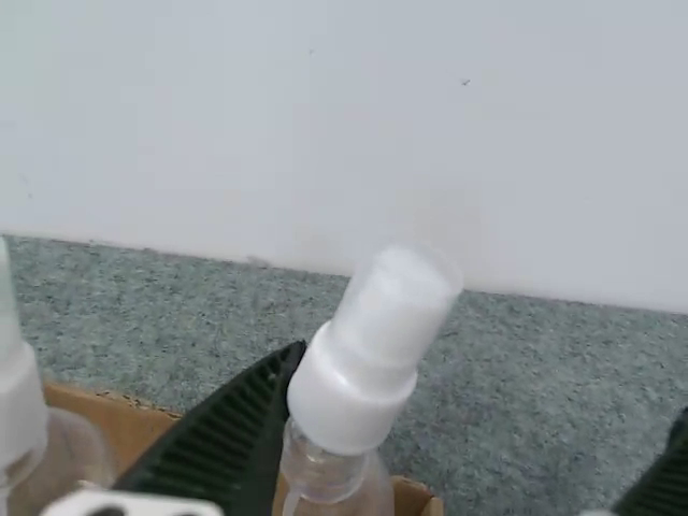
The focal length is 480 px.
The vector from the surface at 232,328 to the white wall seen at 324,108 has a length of 0.13 metres.
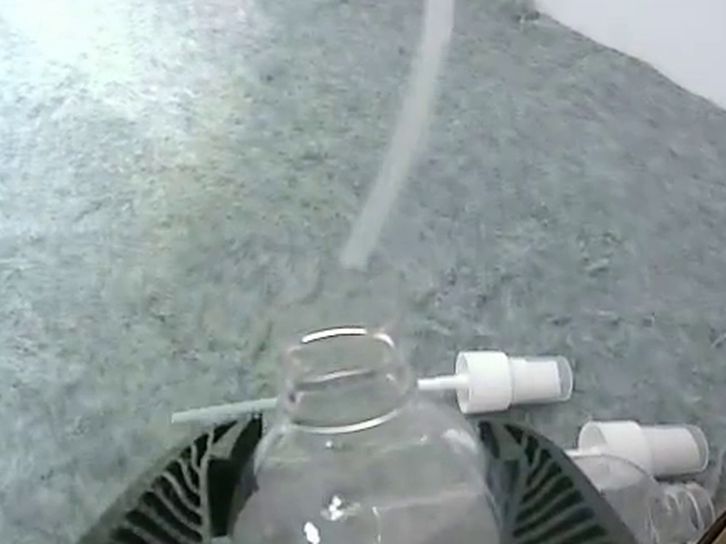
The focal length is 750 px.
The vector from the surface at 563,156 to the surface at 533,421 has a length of 0.18 metres.
